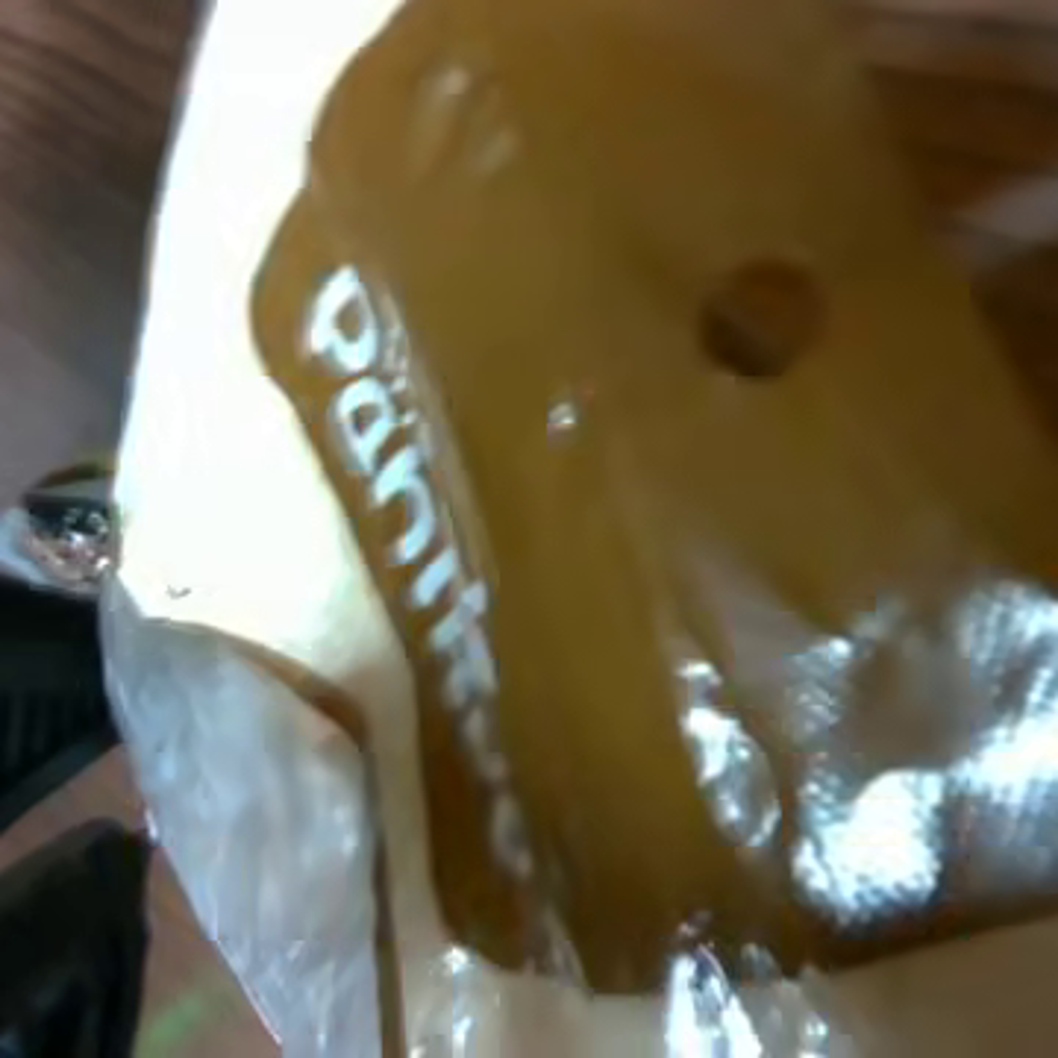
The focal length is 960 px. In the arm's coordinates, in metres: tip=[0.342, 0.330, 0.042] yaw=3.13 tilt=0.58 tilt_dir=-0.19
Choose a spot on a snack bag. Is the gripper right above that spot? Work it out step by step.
Snack bag: pixel (636, 362)
Going straight down, the gripper lands at: (777, 679)
Gap right in the image ≈ -0.016 m
Gap up in the image ≈ 0.045 m
Image right, in the arm's axes = (cos(yaw), sin(yaw)) = (cos(3.13), sin(3.13)) = (-1.000, 0.012)
Image up, in the arm's axes = (-sin(yaw), cos(yaw)) = (-0.012, -1.000)
Move = gap right × image right + gap up × image up = -0.016 × (-1.000, 0.012) + 0.045 × (-0.012, -1.000) = (0.015, -0.045) m
Target = tip + move = (0.342, 0.330) + (0.015, -0.045) = (0.357, 0.285) m
Length of the move = √(0.015² + (-0.045)²) = 0.047 m
Lined up (within 0.02 m)? 0.047 ≥ 0.02, so no
